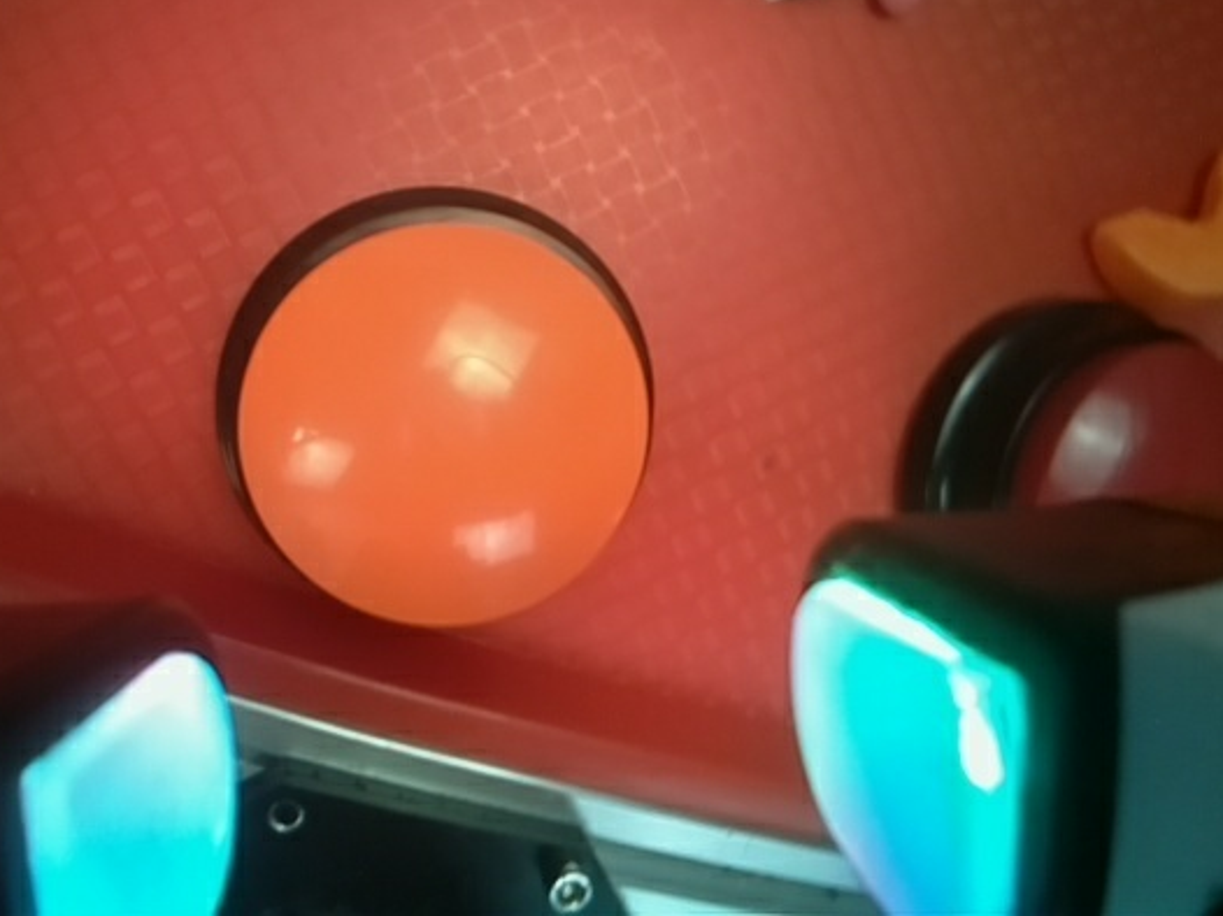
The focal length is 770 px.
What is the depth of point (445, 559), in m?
0.13
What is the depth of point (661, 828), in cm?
16.4
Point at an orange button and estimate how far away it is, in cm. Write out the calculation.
Pixel: (433, 428)
Endpoints: (435, 194), (435, 624)
Span in the image = 624 - 194 = 430 px
Physical span ≈ 7.7 cm
Depth = focal length × physical span / span in the image = 770 × 7.7 / 430 = 13.8 cm
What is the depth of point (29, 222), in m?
0.15
